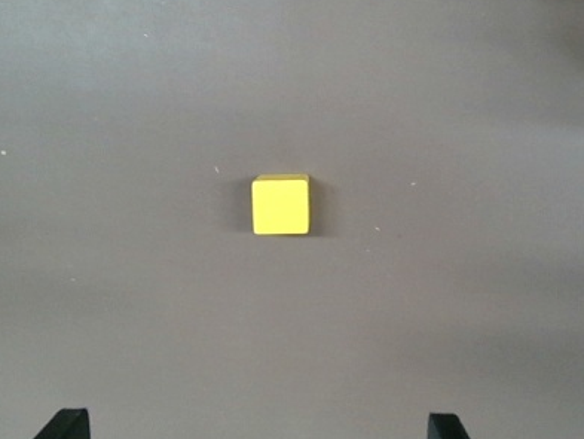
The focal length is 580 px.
Up/down (gripper camera) from the gripper's centerline to the yellow block located at [281, 204] - Up.
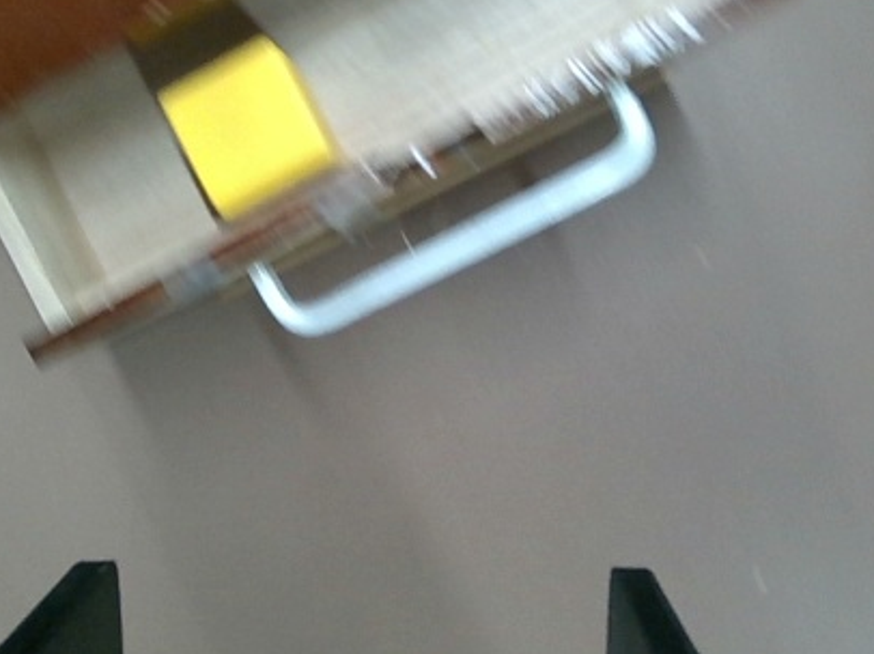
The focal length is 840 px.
Up/down (gripper camera) from the gripper's centerline to the block located at [244, 125] - Up.
